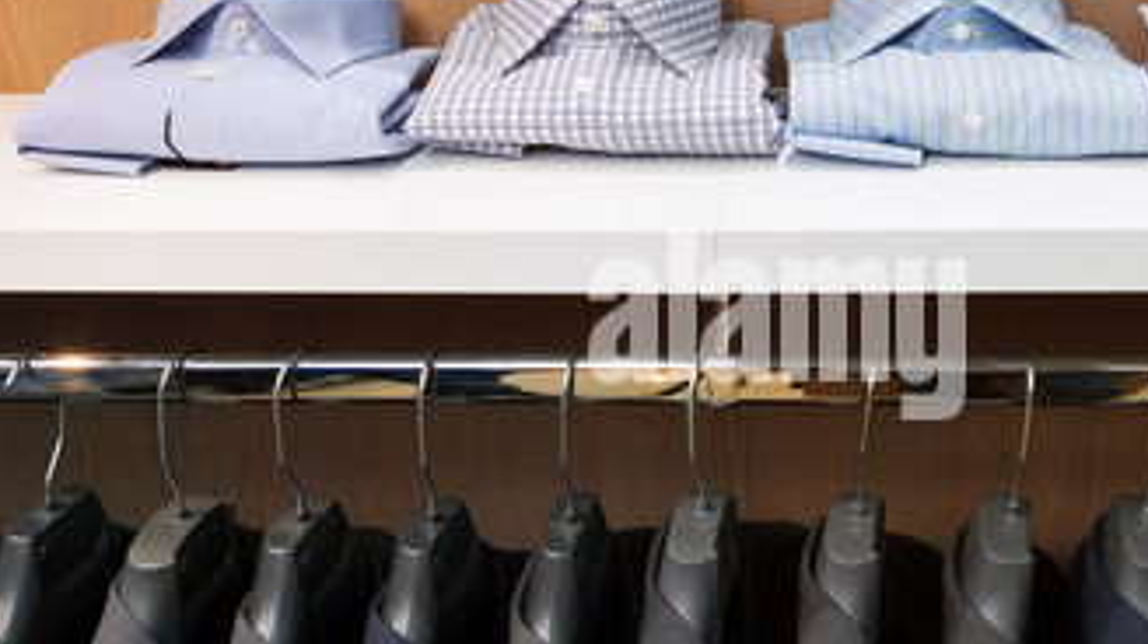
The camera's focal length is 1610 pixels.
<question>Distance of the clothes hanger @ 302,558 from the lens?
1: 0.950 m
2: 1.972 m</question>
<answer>1: 0.950 m</answer>
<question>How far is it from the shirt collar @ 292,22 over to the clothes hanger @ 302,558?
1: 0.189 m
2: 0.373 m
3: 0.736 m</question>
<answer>2: 0.373 m</answer>
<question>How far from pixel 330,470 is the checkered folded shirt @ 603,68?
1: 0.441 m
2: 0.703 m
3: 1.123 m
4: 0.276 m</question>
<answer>1: 0.441 m</answer>
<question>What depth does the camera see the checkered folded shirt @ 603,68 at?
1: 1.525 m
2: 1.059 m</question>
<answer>2: 1.059 m</answer>
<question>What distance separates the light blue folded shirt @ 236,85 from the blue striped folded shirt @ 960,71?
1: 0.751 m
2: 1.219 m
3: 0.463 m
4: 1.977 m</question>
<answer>3: 0.463 m</answer>
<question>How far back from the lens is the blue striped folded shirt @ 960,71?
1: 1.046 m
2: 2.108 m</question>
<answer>1: 1.046 m</answer>
